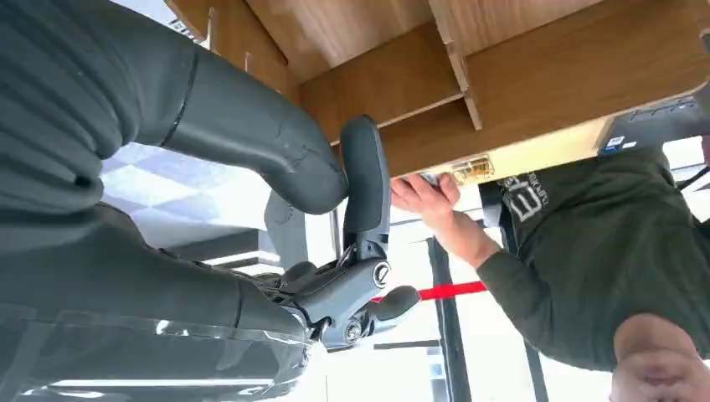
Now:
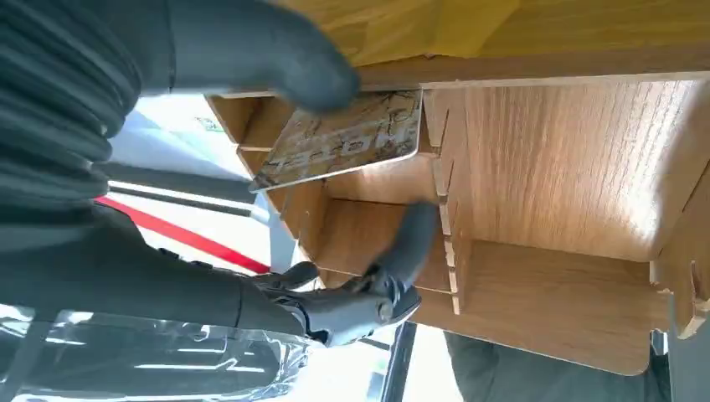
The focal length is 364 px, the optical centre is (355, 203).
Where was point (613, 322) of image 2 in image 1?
[655, 48]
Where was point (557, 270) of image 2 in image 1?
[568, 37]
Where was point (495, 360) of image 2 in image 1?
[543, 285]
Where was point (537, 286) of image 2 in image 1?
[553, 62]
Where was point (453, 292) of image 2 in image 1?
[464, 92]
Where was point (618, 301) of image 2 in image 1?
[651, 27]
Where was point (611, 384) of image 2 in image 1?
[667, 263]
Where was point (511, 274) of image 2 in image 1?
[520, 67]
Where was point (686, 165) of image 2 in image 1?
out of view
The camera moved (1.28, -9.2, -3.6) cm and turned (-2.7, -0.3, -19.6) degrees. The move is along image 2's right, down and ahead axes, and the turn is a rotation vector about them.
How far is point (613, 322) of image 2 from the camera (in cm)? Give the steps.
Match in image 1: (655, 48)
Lens distortion: small
Corrected for the turn = (655, 48) rotated by (2.7, 0.3, 19.6) degrees = (701, 140)
Shift in y = 140 - 322 = -182 px
Pixels from centre = 140 - 203 = -63 px
Depth = (focal length * move down - pixels from centre * move ahead) / shift = (364 * (-9.2) - (-63) * (-3.6)) / (-182) = (-3348.8 - 226.8) / (-182) = -3575.6 / (-182) = 19.6 cm
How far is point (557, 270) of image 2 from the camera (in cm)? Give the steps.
Match in image 1: (568, 37)
Lens distortion: small
Corrected for the turn = (568, 37) rotated by (2.7, 0.3, 19.6) degrees = (622, 100)
Shift in y = 100 - 270 = -170 px
Pixels from centre = 100 - 203 = -103 px
Depth = (focal length * move down - pixels from centre * move ahead) / shift = (364 * (-9.2) - (-103) * (-3.6)) / (-170) = (-3348.8 - 370.8) / (-170) = -3719.6 / (-170) = 21.9 cm
